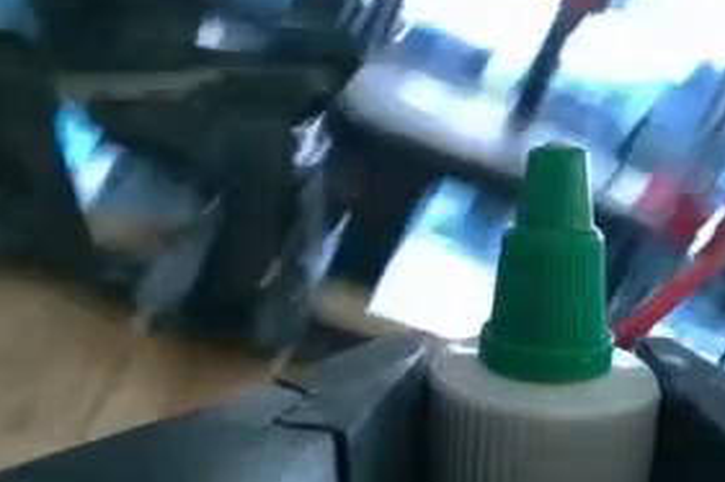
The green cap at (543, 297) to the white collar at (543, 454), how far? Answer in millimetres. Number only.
17
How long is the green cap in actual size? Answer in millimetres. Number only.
26
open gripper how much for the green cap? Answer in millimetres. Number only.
12
